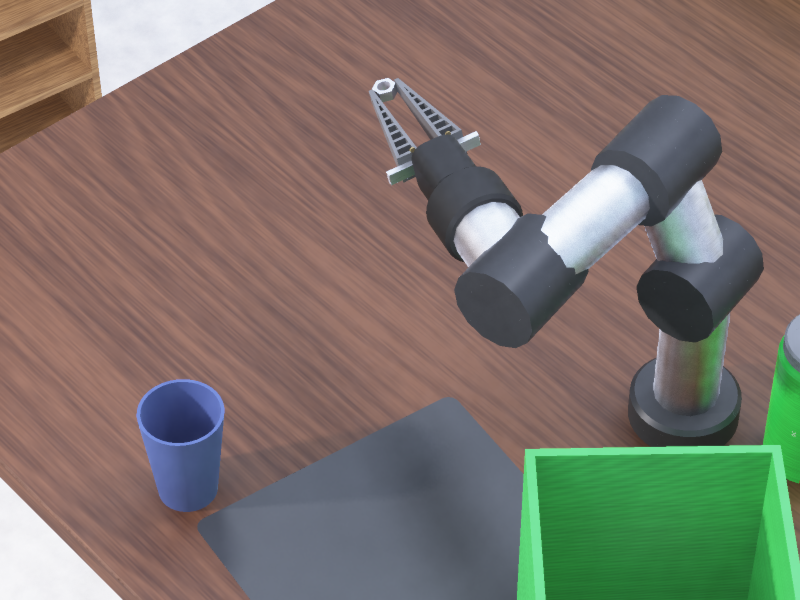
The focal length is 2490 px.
The picture puts the nut near <388, 89> at a depth of 2.22m.
Along the camera's viewing axis, the cup near <183, 441> is 2.19m out.
The spot at pixel <663, 548> appears at a camera distance of 2.03m.
Of the pair the spot at pixel <444, 261> and the spot at pixel <613, 501>, the one farther out is the spot at pixel <444, 261>.
